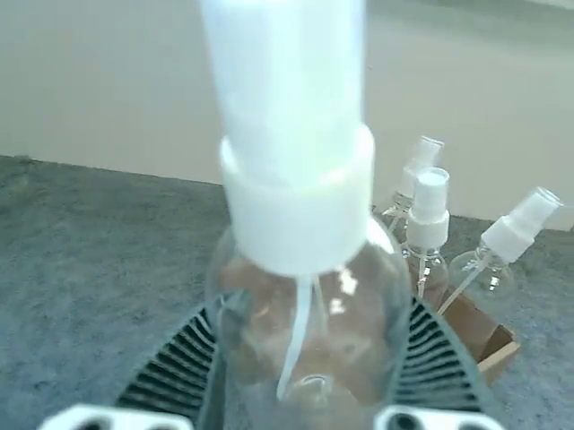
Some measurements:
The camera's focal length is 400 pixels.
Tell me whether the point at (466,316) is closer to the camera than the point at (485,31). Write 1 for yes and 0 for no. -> 1
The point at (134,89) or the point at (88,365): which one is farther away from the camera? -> That's the point at (134,89).
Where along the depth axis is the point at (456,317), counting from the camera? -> I'd estimate 0.263 m.
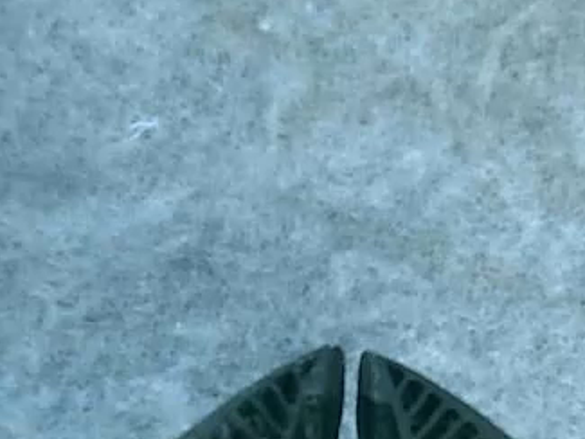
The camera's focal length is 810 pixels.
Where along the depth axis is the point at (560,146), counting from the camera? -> I'd estimate 0.139 m.
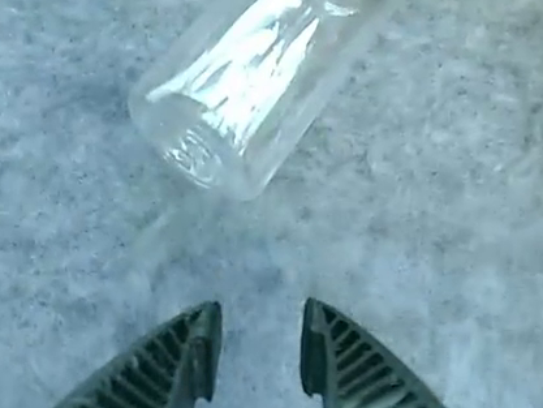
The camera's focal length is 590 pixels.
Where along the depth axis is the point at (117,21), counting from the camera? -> I'd estimate 0.193 m.
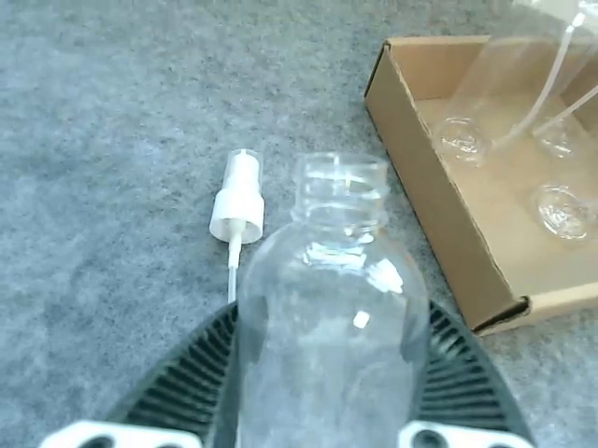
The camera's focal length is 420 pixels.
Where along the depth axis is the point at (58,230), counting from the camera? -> I'd estimate 0.180 m.
